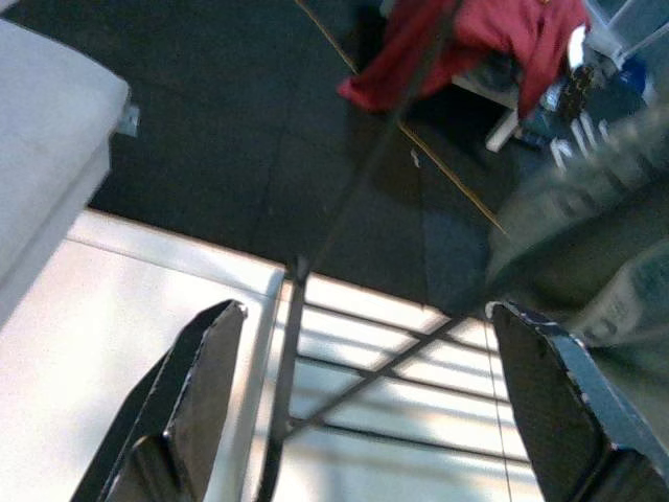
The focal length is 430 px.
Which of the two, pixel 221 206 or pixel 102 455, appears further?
pixel 221 206

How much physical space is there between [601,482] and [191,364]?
0.235ft

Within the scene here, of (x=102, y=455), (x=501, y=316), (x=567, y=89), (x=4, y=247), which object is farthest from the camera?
(x=567, y=89)

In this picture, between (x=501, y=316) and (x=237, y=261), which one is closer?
(x=501, y=316)

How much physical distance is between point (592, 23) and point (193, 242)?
125.3 centimetres

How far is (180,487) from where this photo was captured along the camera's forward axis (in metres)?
0.072

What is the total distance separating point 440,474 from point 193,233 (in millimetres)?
705

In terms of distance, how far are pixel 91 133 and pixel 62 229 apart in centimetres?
15.1

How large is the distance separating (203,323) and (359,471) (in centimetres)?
78.7

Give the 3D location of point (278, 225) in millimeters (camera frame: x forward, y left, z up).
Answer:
(1017, 145, 59)

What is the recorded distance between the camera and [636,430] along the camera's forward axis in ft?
0.216

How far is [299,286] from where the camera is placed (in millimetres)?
860

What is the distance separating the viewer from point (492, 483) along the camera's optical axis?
0.842 metres

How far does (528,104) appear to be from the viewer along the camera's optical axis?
4.165 ft

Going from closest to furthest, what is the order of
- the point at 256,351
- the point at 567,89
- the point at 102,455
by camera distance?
the point at 102,455 < the point at 256,351 < the point at 567,89

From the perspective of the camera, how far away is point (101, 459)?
6.2 cm

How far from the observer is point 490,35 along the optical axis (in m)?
1.105

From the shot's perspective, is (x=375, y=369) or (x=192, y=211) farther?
(x=192, y=211)

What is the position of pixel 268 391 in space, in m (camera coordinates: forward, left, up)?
(0.798, 0.134, -0.267)

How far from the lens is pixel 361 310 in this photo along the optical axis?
38.01 inches

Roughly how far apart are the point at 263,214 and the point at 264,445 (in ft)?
1.673

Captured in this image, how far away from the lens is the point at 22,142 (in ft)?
1.749

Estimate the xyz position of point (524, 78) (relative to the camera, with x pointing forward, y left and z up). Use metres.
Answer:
(1.223, -0.536, 0.495)
